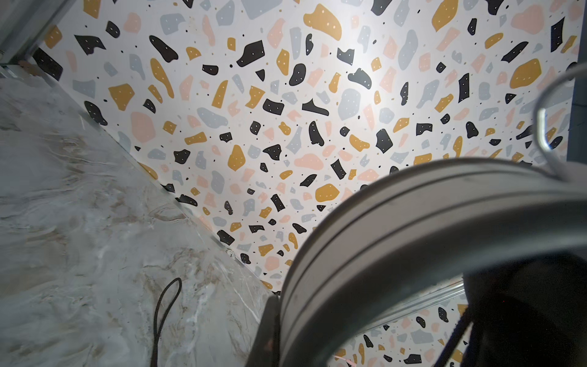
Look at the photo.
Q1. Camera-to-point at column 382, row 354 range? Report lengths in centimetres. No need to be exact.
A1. Close to 80 centimetres.

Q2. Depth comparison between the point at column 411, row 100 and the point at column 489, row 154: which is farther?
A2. Looks like the point at column 489, row 154.

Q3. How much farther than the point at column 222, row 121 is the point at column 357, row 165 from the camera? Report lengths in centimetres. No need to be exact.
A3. Looks like 8 centimetres.

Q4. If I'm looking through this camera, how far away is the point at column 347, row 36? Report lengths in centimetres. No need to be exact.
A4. Depth: 40 centimetres.

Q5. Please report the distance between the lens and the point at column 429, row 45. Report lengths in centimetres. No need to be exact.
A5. It's roughly 42 centimetres from the lens.

